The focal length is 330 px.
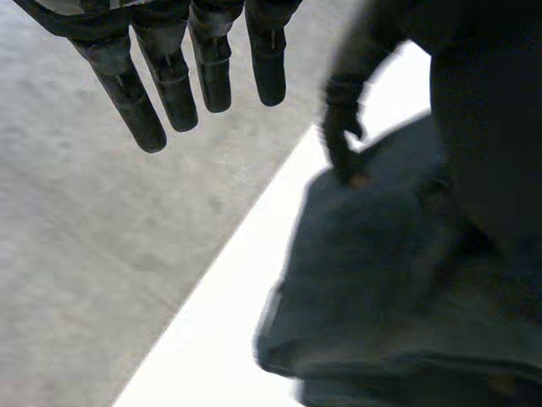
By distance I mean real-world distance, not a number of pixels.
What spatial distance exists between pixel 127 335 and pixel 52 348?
0.114 m

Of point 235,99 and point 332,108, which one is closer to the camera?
point 332,108

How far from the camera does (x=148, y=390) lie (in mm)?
499

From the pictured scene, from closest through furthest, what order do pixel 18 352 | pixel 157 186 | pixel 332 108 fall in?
pixel 332 108
pixel 18 352
pixel 157 186

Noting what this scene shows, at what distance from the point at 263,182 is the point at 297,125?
0.195m

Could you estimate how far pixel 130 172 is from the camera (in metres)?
0.644

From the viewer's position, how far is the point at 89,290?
57.6cm

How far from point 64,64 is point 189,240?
406 millimetres

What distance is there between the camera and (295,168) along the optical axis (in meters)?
0.689

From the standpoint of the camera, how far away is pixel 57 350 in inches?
21.23

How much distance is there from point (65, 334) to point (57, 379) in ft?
0.225

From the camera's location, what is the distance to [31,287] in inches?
21.17

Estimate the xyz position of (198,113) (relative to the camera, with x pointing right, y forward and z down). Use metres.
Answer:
(-0.162, 0.735, -0.206)

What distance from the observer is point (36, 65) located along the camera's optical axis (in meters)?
0.597

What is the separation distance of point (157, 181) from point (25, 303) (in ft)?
0.975

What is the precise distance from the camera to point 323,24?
38.33 inches

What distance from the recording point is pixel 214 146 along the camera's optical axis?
0.739 meters

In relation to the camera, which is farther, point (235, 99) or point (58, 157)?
point (235, 99)

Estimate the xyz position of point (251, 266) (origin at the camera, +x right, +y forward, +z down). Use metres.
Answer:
(-0.030, 0.503, 0.091)

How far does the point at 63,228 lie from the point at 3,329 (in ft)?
0.568

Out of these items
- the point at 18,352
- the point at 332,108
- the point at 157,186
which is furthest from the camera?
the point at 157,186

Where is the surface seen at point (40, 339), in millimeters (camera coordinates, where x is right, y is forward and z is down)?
(-373, 531, 215)
